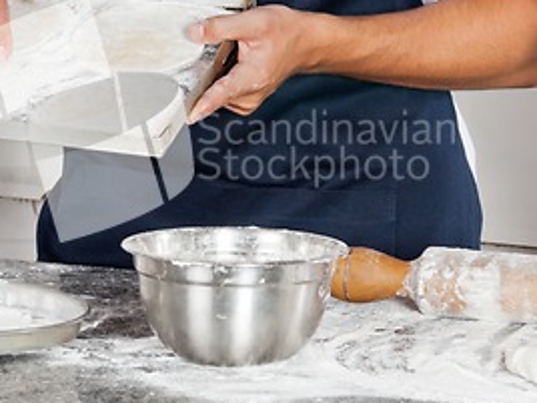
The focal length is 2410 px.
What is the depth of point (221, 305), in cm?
209.1
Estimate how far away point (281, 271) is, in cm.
208.4
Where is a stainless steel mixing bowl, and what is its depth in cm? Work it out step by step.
Location: (233, 289)
Opposite edges: (141, 287), (329, 291)
Size in the image = √((329 − 141)² + (291 − 287)²) = 188 px
Physical size ≈ 16.5 cm
Depth = focal length × physical size ÷ size in the image = 2410 × 16.5 ÷ 188 = 211.5 cm
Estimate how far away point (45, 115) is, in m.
2.36
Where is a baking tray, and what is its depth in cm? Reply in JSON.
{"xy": [55, 105], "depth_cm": 237.2}
